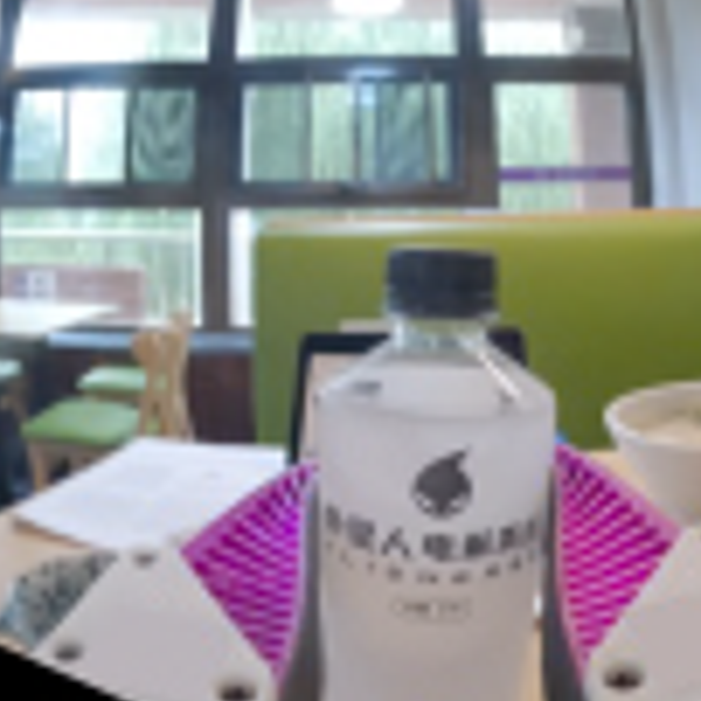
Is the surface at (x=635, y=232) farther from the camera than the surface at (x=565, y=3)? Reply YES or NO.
NO
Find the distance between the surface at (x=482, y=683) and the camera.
Roughly 0.127 metres
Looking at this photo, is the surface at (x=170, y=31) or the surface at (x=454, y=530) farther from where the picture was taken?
The surface at (x=170, y=31)
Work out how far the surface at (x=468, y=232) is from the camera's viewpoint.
Roughly 1.141 metres
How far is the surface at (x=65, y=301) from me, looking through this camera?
Roughly 3.101 metres
